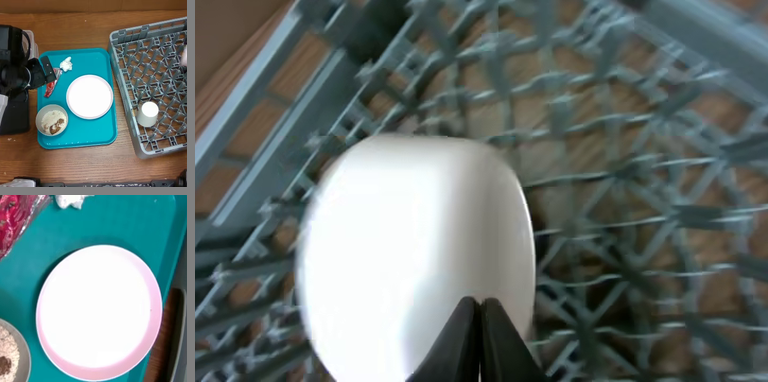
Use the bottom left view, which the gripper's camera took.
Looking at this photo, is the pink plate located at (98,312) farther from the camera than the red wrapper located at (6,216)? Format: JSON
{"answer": true}
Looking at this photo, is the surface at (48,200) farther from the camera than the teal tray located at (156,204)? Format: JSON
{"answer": false}
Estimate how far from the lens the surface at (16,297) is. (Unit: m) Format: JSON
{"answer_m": 0.350}
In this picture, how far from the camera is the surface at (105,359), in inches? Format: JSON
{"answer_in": 15.9}
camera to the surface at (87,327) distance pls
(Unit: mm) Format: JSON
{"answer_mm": 389}
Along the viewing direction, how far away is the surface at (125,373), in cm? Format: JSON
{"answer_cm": 40.7}
